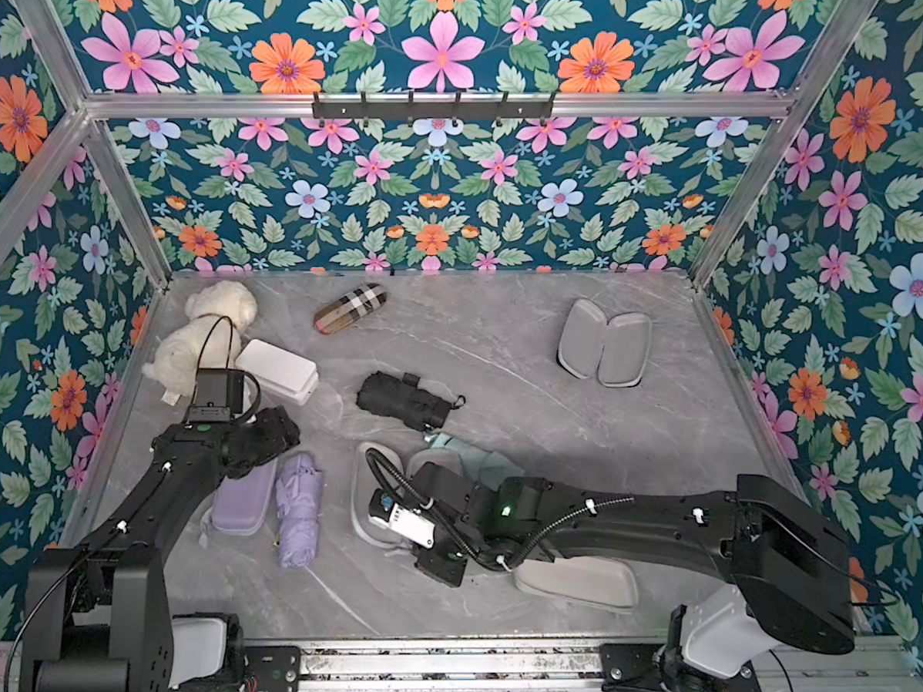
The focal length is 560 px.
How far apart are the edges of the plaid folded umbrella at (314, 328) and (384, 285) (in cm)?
16.6
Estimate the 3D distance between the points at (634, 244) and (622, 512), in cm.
82.9
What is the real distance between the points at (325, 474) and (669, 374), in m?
0.67
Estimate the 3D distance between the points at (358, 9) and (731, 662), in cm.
96.0
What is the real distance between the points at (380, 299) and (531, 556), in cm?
67.1
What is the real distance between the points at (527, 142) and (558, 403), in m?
0.48
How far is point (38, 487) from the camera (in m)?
0.88
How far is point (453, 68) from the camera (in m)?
0.92
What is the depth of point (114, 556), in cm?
45.1
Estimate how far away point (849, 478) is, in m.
0.87
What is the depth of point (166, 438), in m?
0.63
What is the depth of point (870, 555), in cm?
83.2
